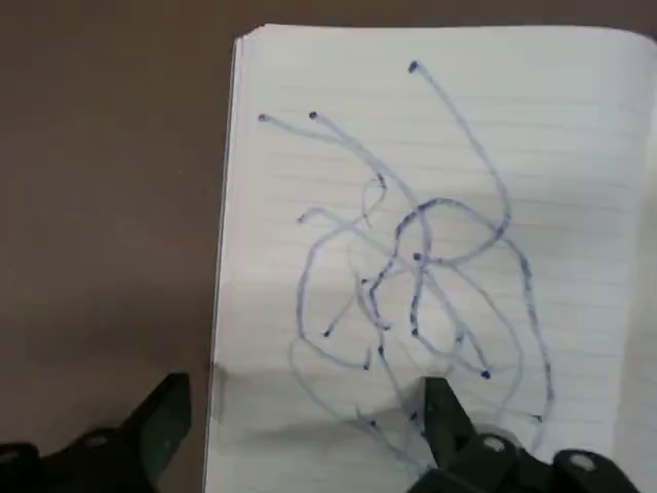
Left or right of the claw is the notebook located at (431, 247)? -> Right.
What's the distance from my viewpoint to the notebook located at (431, 247), in centimetres? -> 13.8 cm.
In the wrist-mounted camera's picture, how far above or below the tool's aim does the notebook located at (431, 247) appear, in centimetres? -> Up 5.4 cm.
